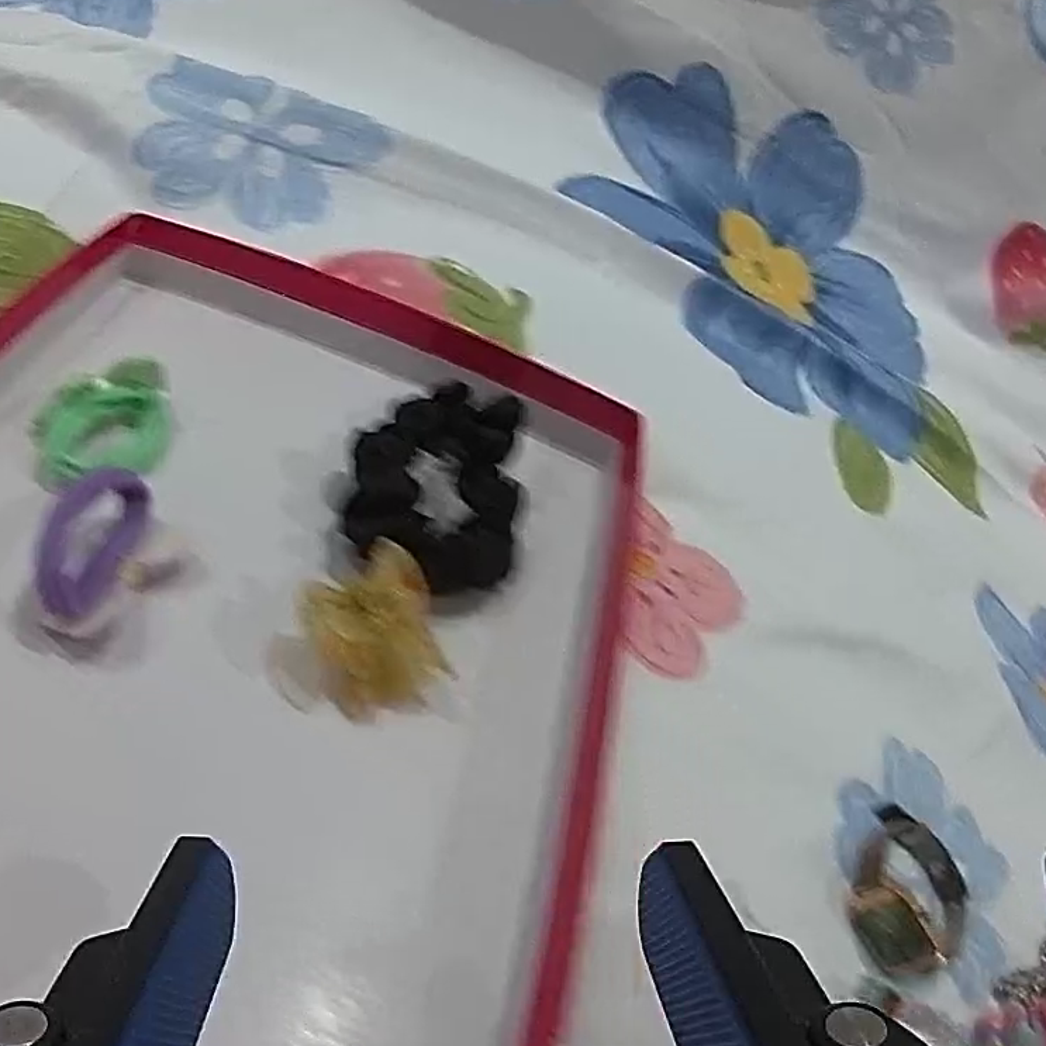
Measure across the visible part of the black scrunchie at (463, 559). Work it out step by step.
Physical size ≈ 5.5 cm
Edge pixels: (351, 477), (521, 499)
Size in pixels = √((521 - 351)² + (499 - 477)²) = 171 px
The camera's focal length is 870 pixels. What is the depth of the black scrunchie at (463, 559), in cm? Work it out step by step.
Depth = focal length × physical size / size in pixels = 870 × 5.5 / 171 = 28.0 cm
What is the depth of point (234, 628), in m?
0.233
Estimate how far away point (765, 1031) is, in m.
0.076
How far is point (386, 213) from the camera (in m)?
0.358
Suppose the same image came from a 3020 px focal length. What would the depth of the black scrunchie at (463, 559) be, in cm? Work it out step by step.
Depth = focal length × physical size / size in pixels = 3020 × 5.5 / 171 = 97.1 cm
